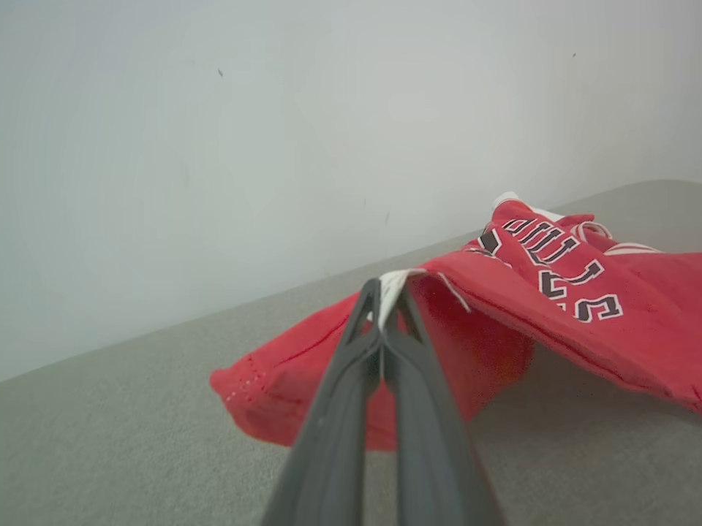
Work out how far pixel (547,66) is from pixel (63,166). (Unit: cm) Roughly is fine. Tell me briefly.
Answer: The Euclidean distance from pixel (547,66) to pixel (63,166) measures 75 cm.
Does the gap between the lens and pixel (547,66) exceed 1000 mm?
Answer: no
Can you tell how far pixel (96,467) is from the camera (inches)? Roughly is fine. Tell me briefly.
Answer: Pixel (96,467) sits 9 in from the camera.
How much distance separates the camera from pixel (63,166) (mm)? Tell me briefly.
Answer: Looking through the camera, pixel (63,166) is about 464 mm away.
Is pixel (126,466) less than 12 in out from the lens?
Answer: yes
